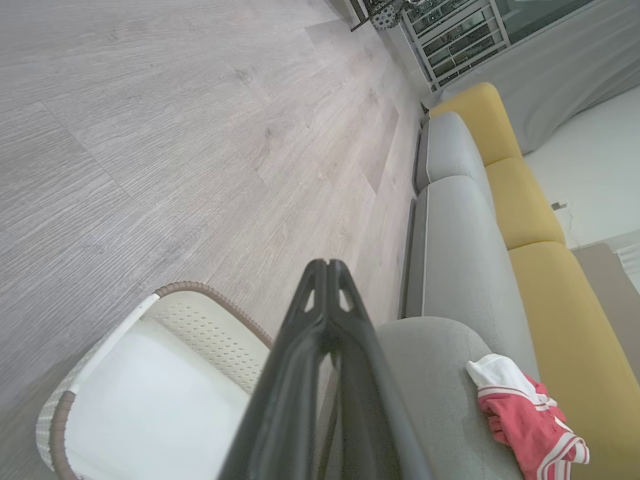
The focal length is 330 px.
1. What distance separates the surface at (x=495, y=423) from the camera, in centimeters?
52.7 centimeters
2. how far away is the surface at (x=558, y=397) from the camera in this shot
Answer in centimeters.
117.8 centimeters
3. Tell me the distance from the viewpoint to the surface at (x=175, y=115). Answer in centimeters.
67.2 centimeters
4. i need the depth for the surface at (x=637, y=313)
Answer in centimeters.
151.0 centimeters
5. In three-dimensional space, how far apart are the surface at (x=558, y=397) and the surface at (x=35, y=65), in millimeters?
1733 millimeters
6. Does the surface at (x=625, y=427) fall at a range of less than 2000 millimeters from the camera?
Yes
